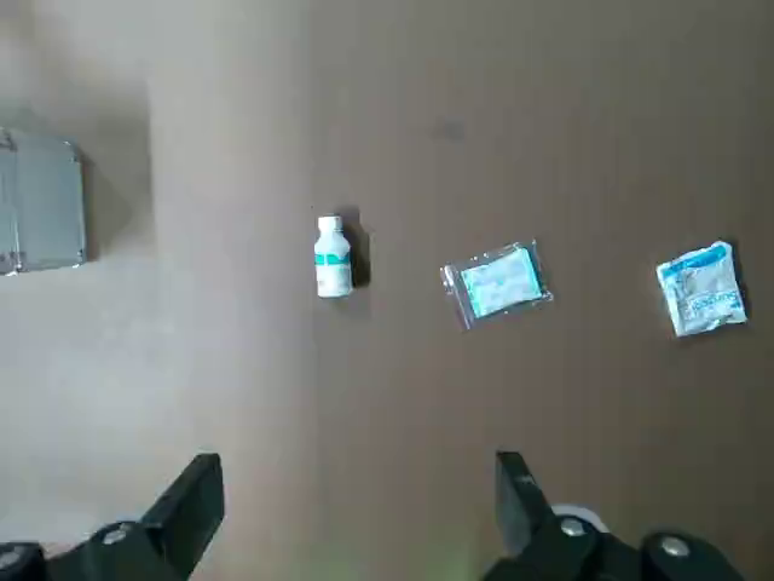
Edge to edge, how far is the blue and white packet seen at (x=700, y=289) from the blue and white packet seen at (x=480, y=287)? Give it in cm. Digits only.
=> 13.7
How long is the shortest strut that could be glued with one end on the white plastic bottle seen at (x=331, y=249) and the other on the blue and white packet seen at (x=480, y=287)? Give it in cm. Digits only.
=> 11.6
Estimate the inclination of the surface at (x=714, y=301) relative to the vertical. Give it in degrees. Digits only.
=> 89
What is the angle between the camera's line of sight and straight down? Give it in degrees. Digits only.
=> 9
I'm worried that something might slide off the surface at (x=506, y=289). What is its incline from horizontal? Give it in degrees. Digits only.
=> 0
